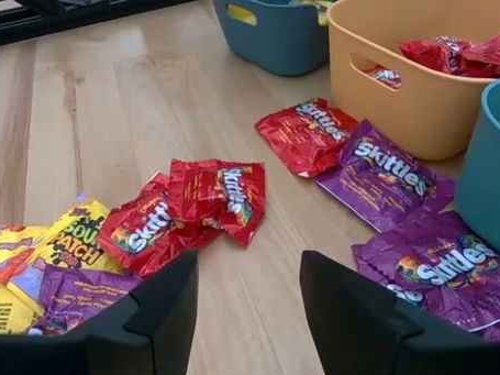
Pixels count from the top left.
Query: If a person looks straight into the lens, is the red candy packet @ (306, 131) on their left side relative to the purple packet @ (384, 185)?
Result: No.
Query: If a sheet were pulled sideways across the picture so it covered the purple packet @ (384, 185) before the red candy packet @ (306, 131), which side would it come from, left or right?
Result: Right.
